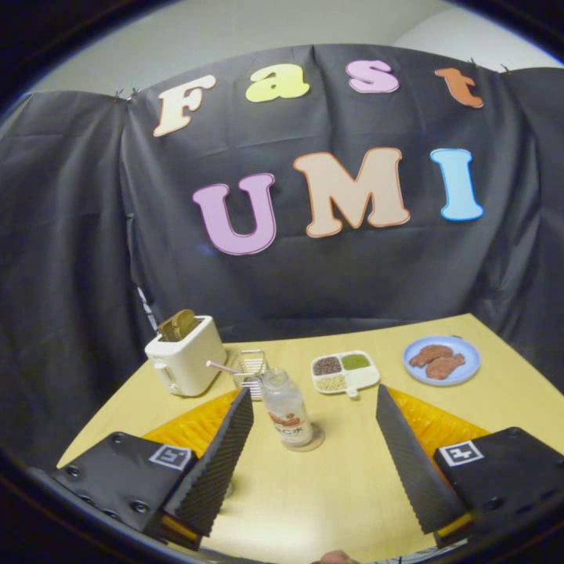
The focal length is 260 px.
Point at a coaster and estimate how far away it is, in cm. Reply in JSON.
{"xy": [313, 443], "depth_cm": 39.8}
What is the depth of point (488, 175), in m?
0.690
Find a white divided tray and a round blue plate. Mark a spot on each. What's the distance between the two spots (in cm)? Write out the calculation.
White divided tray: pixel (345, 371), depth ≈ 60.8 cm
Round blue plate: pixel (442, 359), depth ≈ 57.2 cm
Difference in the image plane ≈ 24.6 cm
Depth difference = 60.8 - 57.2 = 3.6 cm
Total distance = sqrt(difference in the image plane^2 + depth difference^2) = sqrt(24.6^2 + 3.6^2) = 24.9 cm
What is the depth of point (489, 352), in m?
0.580
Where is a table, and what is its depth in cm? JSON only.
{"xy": [517, 407], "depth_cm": 36.8}
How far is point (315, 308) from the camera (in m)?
0.935
